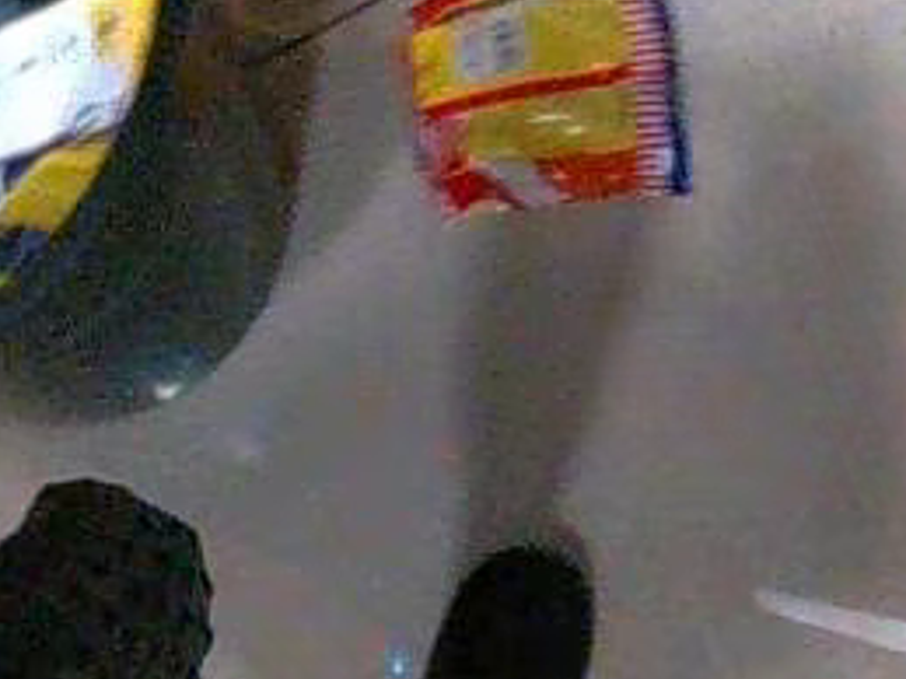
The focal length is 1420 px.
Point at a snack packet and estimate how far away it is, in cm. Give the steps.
Position in the image: (536, 82)
Edges: (414, 102), (675, 77)
Span in the image = sqrt((675 - 414)^2 + (102 - 77)^2) = 262 px
Physical span ≈ 11.1 cm
Distance = focal length * physical span / span in the image = 1420 * 11.1 / 262 = 60.2 cm
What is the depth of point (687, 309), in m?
0.615
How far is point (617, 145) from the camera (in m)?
0.598
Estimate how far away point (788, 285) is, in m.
0.615
